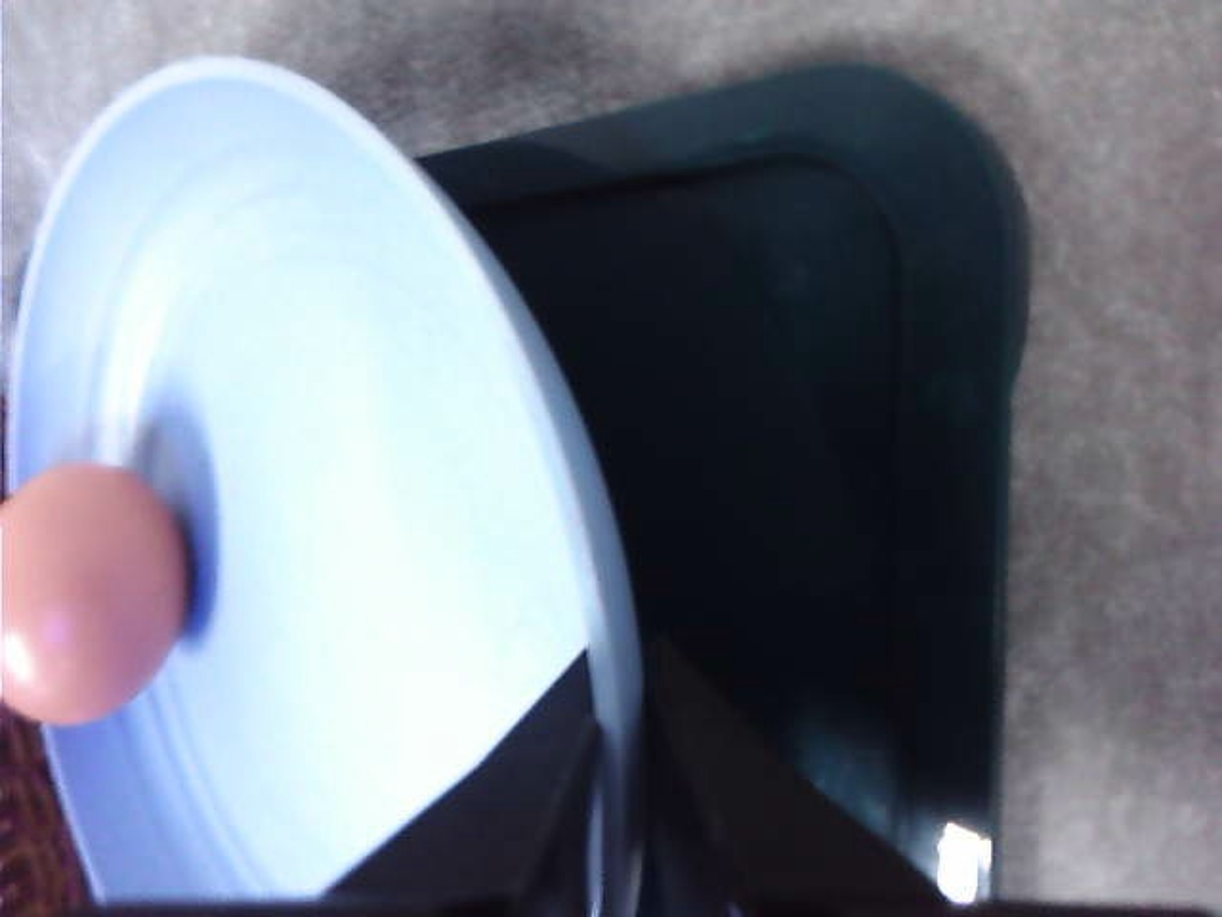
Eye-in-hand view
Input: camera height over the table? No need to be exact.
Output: 4in
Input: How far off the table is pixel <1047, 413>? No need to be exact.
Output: 0in
